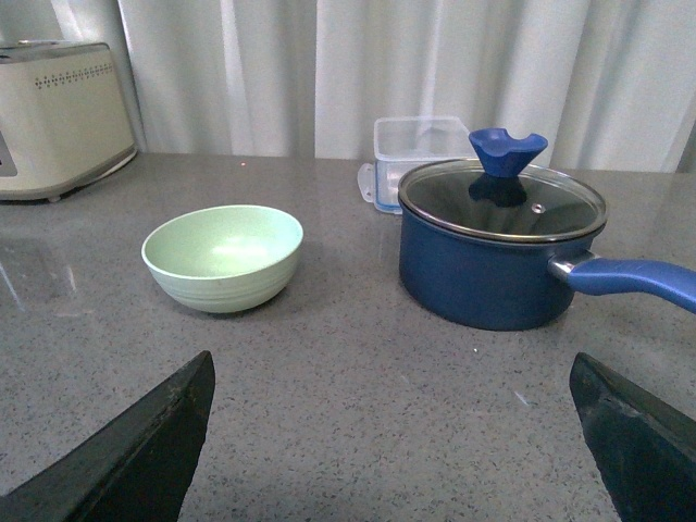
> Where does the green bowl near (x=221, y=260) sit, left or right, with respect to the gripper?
Left.
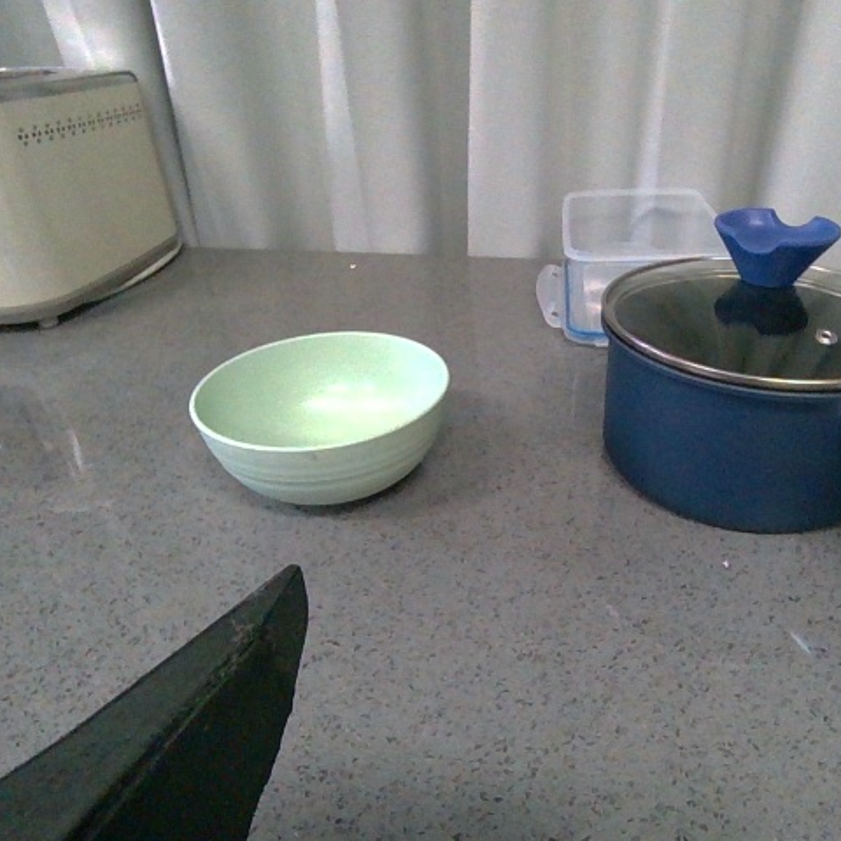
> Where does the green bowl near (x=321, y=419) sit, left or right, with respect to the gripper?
Left.
